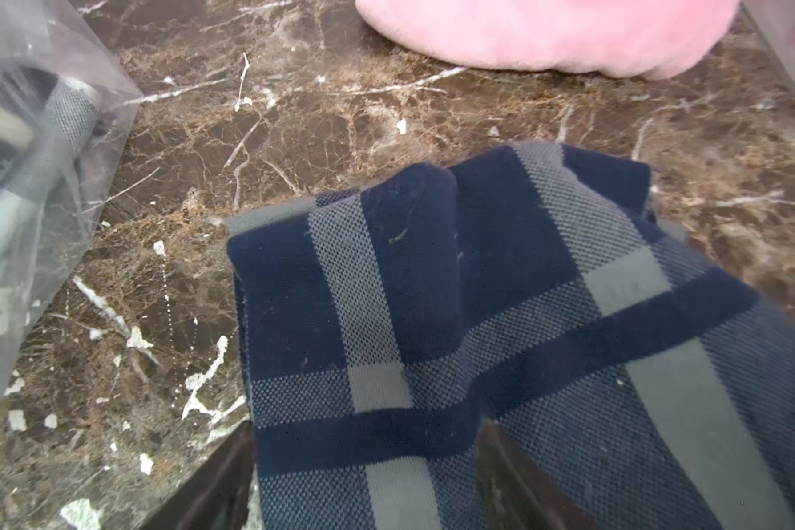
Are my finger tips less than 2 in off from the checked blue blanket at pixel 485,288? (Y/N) N
